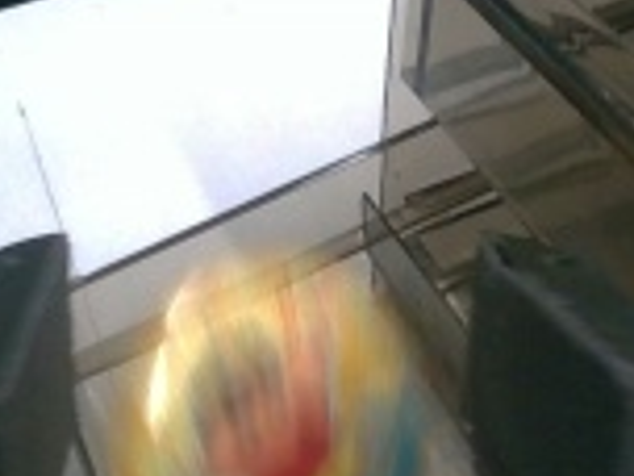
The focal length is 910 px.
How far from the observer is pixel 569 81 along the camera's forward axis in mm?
119

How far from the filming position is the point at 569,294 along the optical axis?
88 mm

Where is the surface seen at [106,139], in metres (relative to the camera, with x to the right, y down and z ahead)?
(-0.061, -0.028, 0.256)

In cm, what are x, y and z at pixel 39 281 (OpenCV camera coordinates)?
(-2.8, 0.4, 8.8)

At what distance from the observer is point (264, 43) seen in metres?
0.281

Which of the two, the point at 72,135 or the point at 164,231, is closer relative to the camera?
the point at 164,231

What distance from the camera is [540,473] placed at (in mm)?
85

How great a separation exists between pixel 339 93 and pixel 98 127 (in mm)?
71

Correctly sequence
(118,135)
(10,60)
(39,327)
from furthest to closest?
(10,60) > (118,135) > (39,327)

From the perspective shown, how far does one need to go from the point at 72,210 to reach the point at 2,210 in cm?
2.0

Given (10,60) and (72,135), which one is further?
(10,60)

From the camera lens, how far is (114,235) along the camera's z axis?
0.234 m

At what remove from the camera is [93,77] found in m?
0.273

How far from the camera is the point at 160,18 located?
0.951 feet

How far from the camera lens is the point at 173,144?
255 millimetres

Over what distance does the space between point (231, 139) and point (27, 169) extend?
5.9 centimetres

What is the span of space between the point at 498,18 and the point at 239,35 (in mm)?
168
